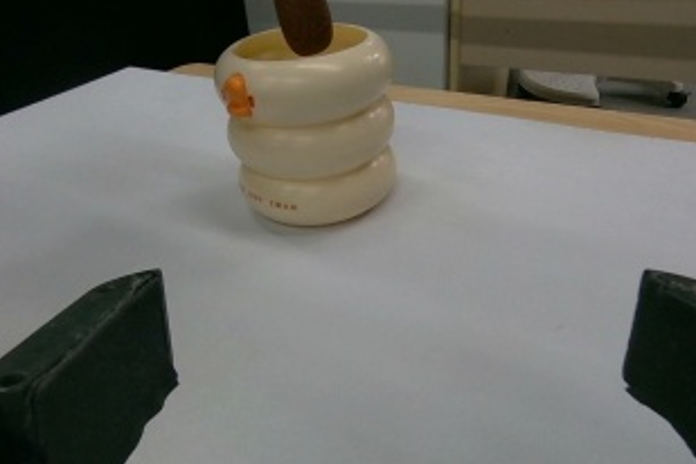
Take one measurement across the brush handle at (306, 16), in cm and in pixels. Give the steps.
Physical size ≈ 2.8 cm
Endpoints: (279, 24), (329, 11)
Size in pixels = √((329 − 279)² + (24 − 11)²) = 52 px
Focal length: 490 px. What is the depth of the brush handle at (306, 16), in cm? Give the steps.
Distance from the camera = focal length × physical size / size in pixels = 490 × 2.8 / 52 = 26.4 cm
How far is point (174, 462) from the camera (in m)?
0.185
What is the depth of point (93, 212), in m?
0.343
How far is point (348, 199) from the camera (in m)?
0.292
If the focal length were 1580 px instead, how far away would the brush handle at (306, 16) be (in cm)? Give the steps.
Distance from the camera = focal length × physical size / size in pixels = 1580 × 2.8 / 52 = 85.1 cm
